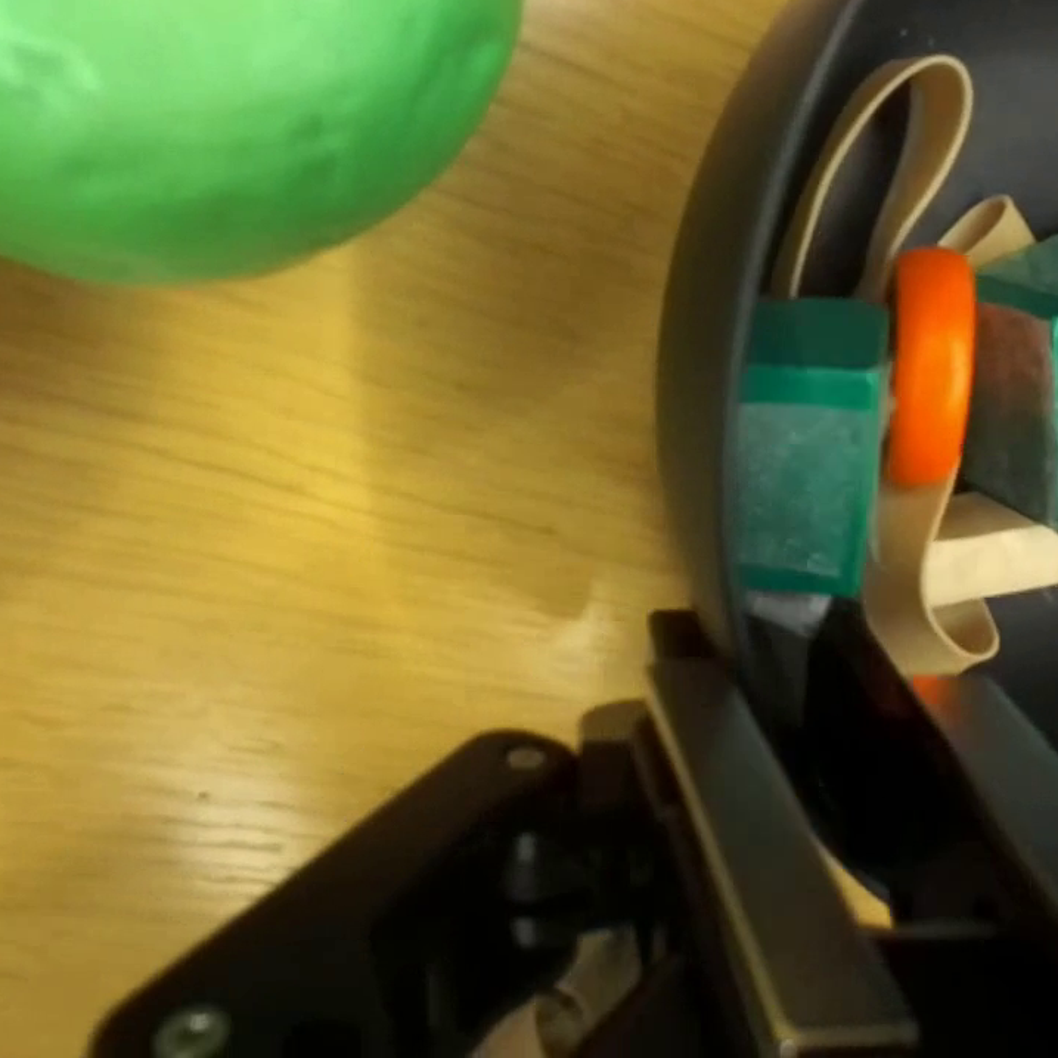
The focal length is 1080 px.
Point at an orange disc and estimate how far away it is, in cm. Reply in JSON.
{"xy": [936, 300], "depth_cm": 16.6}
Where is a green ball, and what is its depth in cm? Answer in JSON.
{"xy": [142, 137], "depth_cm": 9.1}
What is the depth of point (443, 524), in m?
0.181
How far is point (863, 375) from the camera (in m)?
0.143
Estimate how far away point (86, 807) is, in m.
0.177
